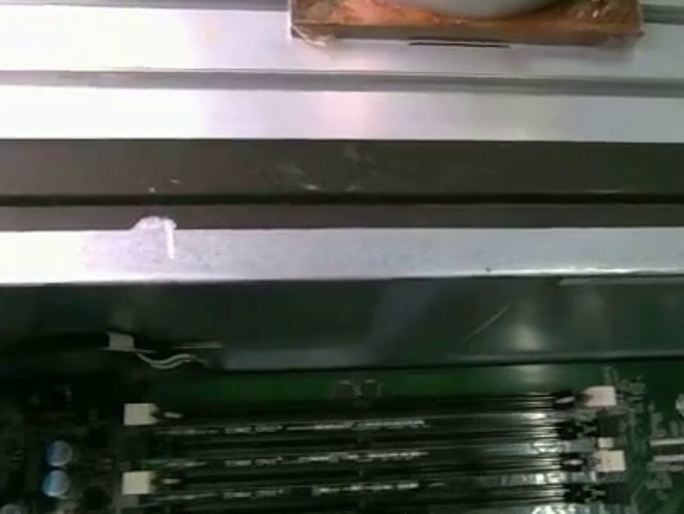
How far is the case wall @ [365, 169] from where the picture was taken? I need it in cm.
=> The depth is 8.5 centimeters.
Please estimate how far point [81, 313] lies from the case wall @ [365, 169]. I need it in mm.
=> Approximately 97 millimeters.
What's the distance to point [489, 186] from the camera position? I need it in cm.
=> Approximately 8.6 centimeters.
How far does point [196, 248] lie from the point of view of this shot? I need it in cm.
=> 8.2 centimeters.
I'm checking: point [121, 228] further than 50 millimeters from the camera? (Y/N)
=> Y.
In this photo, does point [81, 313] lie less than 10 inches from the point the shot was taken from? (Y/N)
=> Y.
